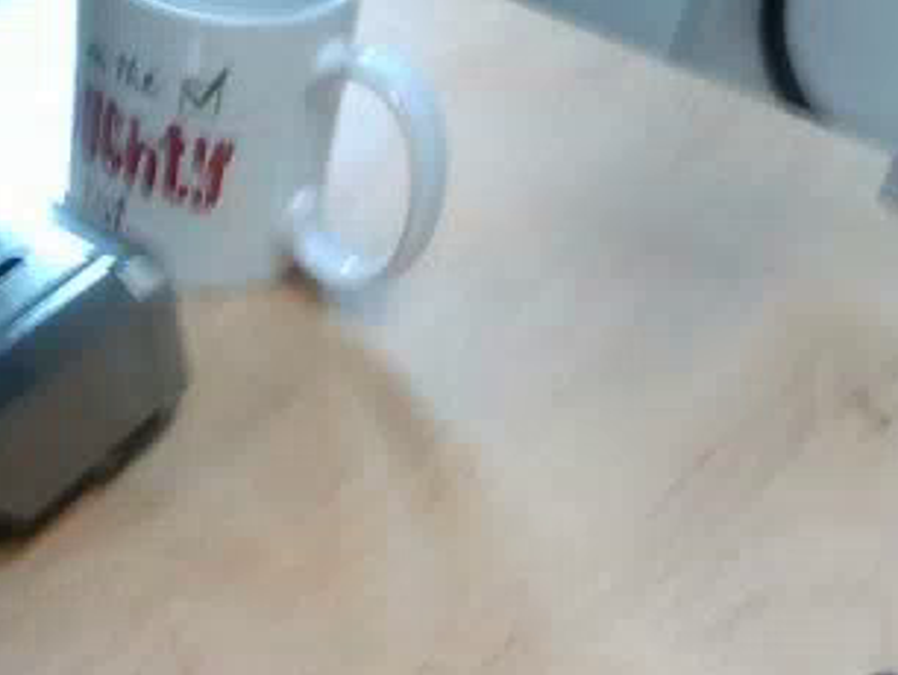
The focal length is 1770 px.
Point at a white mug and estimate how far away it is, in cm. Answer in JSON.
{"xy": [186, 121], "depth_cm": 49.3}
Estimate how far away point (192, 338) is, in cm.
52.0
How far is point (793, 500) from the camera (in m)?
0.493
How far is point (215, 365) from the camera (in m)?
0.511
